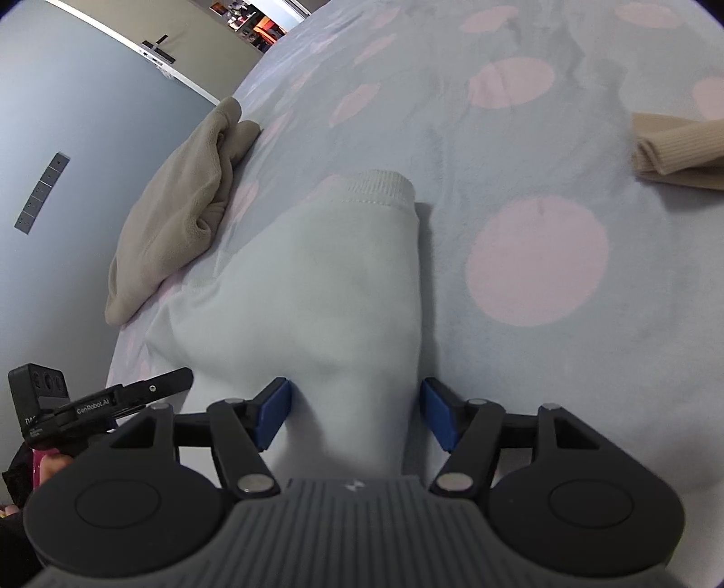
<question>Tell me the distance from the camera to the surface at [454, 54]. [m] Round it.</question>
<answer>roughly 0.24 m</answer>
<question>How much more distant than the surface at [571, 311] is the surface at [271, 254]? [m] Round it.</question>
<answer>roughly 0.05 m</answer>
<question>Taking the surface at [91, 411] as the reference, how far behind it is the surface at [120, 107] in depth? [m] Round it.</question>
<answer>roughly 1.07 m</answer>
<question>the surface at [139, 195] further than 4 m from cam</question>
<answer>no</answer>
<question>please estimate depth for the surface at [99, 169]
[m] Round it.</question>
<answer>roughly 1.23 m</answer>
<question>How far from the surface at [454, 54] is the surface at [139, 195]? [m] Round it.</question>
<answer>roughly 1.74 m</answer>
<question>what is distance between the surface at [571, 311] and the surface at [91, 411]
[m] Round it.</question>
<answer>roughly 0.31 m</answer>
